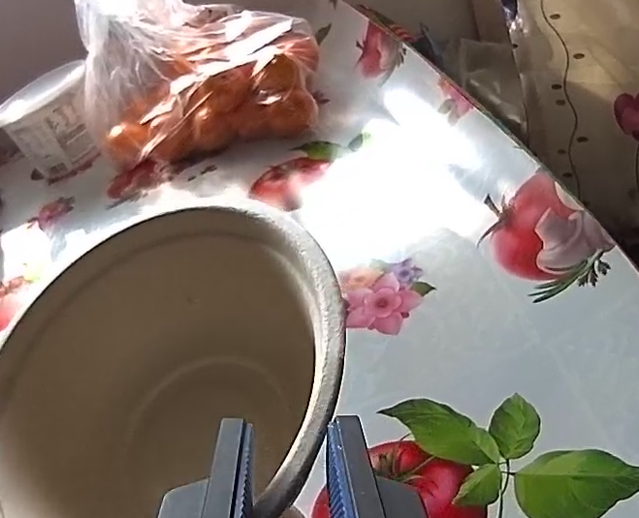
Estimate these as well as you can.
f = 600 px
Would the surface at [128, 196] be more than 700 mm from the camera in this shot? no
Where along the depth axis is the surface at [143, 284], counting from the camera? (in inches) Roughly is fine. 8 in
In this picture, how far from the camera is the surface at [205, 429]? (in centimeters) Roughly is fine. 19 cm
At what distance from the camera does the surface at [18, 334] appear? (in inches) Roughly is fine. 7 in
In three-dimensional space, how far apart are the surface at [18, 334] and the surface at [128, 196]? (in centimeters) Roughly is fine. 31 cm
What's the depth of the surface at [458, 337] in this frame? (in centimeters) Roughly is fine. 27 cm
